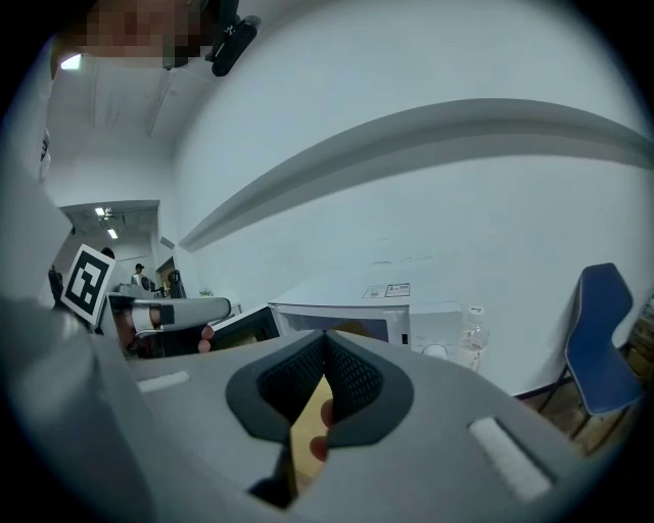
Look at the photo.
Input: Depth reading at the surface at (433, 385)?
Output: 4.3cm
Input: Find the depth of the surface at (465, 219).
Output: 44.3cm
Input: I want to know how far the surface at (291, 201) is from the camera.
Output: 79.6cm
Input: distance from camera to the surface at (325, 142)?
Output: 50.6cm
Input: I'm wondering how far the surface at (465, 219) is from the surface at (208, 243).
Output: 199.8cm
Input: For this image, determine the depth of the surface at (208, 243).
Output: 139.8cm
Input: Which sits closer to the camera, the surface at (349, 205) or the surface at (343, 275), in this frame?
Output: the surface at (343, 275)
